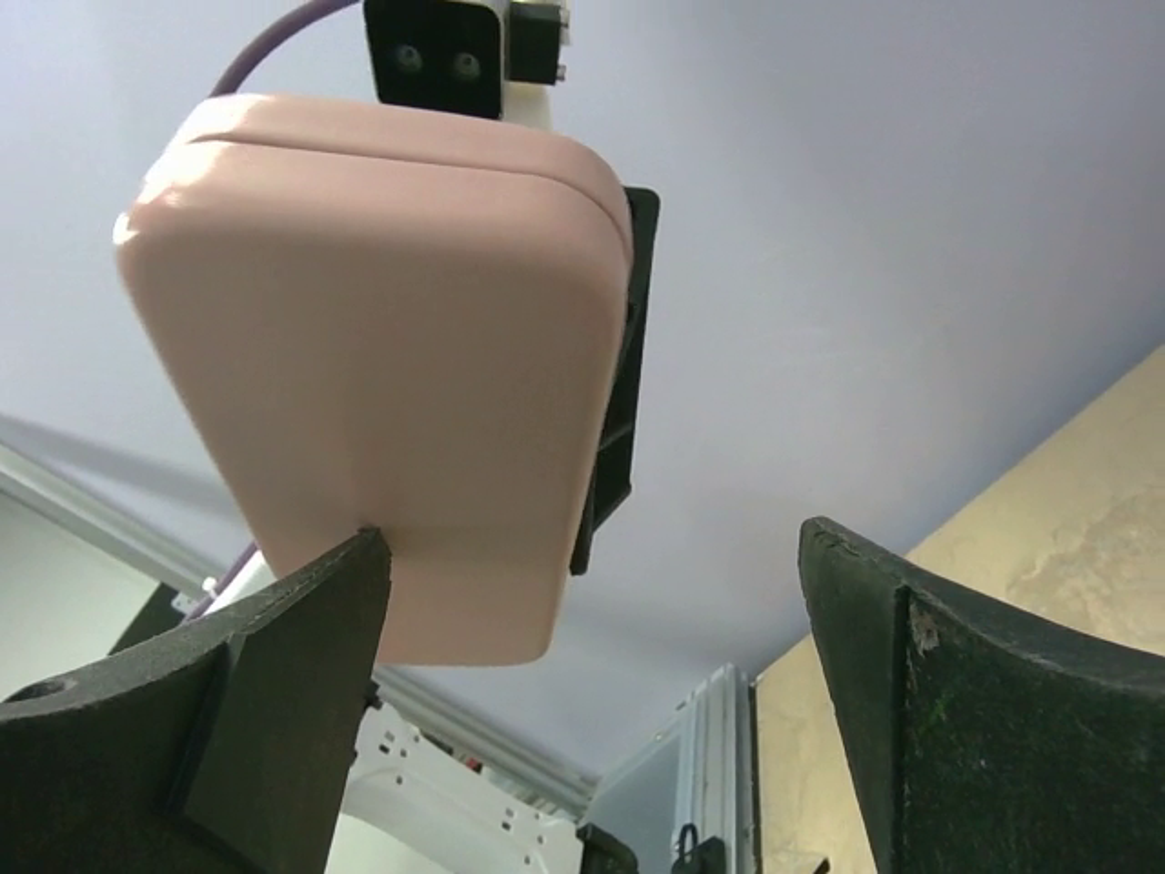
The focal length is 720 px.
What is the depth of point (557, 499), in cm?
14.1
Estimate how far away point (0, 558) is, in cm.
249.8
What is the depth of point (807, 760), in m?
0.595
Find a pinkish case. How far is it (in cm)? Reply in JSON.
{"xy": [377, 292], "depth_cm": 10.1}
